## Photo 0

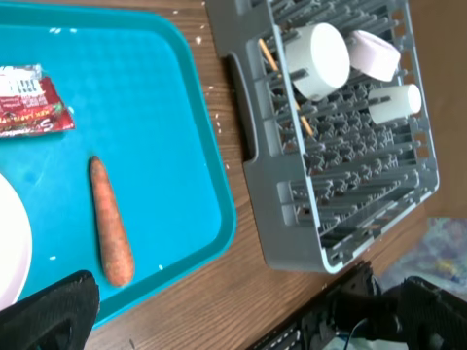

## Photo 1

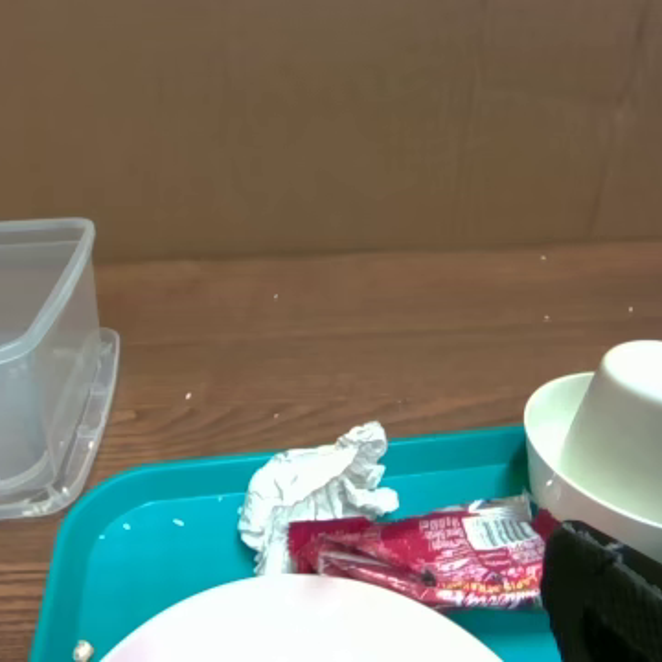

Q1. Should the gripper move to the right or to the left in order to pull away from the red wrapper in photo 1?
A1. left

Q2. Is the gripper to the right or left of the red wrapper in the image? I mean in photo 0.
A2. right

